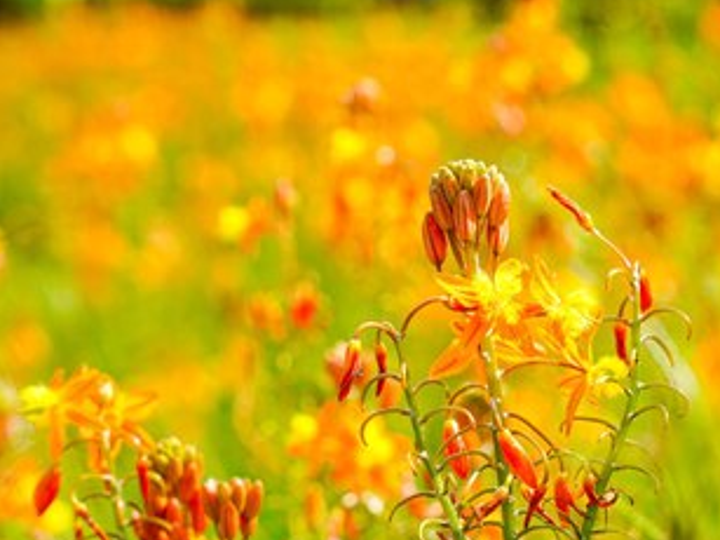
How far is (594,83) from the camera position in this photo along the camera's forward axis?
466 cm

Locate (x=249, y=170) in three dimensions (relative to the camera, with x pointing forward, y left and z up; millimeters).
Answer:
(4011, 221, 200)

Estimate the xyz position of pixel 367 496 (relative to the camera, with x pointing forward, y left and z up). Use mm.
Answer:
(1107, -4, -127)

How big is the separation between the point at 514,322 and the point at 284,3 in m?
23.4

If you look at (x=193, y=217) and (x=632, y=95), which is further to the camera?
(x=193, y=217)

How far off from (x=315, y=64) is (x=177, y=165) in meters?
0.61

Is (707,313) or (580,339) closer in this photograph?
(580,339)

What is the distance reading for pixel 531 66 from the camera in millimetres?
1922

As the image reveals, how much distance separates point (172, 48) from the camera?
22.3 feet

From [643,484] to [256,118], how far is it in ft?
5.52

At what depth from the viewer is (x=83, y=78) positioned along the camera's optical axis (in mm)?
6511

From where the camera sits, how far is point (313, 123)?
4.49 meters

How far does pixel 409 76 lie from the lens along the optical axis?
4.58 meters

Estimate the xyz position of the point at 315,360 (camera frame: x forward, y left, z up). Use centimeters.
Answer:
(179, 4, -8)

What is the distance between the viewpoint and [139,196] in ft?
14.5

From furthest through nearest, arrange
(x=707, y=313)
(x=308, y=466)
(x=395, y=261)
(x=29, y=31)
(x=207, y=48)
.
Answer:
(x=29, y=31) > (x=207, y=48) > (x=707, y=313) > (x=395, y=261) > (x=308, y=466)

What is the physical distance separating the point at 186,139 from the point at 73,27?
2.41 m

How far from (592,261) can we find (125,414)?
5.88ft

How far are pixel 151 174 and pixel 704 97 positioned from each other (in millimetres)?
1621

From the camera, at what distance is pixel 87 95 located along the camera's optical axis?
6.28 m

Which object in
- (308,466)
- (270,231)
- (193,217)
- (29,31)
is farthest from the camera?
(29,31)

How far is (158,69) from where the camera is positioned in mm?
6321

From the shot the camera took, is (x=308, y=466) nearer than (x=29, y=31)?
Yes
